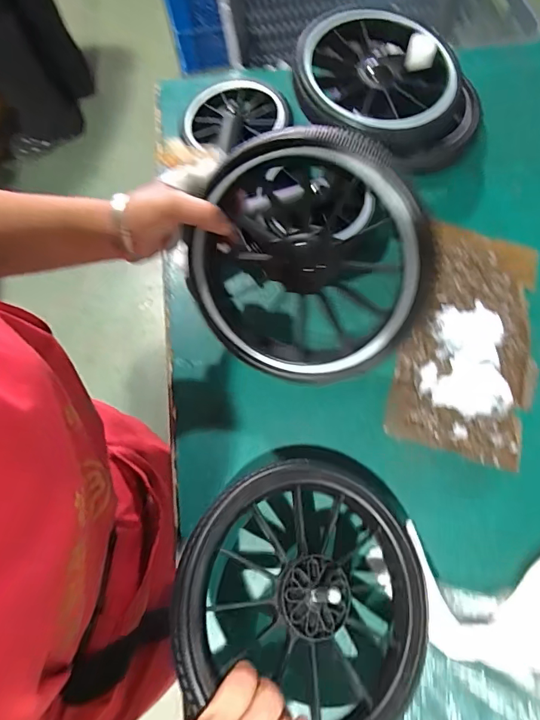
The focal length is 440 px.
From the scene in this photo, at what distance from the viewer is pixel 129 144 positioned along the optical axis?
1.48 meters

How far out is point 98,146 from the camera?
4.934 ft

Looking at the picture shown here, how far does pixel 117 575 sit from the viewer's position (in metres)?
0.43

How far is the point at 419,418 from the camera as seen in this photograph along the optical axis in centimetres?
52.1

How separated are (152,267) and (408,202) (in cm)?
106.4

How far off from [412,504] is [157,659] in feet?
1.03

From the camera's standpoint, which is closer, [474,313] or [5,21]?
[474,313]

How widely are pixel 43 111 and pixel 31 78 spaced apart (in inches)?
3.63

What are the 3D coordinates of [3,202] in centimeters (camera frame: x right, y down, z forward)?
(-23.2, -14.2, 39.1)

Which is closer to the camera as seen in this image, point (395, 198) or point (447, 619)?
point (395, 198)

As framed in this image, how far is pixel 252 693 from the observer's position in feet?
1.25

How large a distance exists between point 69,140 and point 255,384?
1417mm

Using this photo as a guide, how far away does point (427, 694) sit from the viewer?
0.46 metres

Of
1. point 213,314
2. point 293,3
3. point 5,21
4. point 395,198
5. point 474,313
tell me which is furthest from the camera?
point 5,21

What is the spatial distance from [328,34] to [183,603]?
2.203 ft

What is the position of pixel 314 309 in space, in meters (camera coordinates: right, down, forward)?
(0.058, -0.068, 0.552)

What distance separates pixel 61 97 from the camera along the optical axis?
1.34 metres

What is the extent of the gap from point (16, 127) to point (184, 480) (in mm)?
1366

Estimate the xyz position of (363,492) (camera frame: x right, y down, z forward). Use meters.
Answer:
(0.098, 0.129, 0.473)

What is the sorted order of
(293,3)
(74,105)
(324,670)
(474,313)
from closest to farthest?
(324,670) < (474,313) < (293,3) < (74,105)

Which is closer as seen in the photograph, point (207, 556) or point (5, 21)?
point (207, 556)

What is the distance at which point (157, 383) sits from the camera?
4.266ft

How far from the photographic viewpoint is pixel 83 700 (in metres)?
0.40
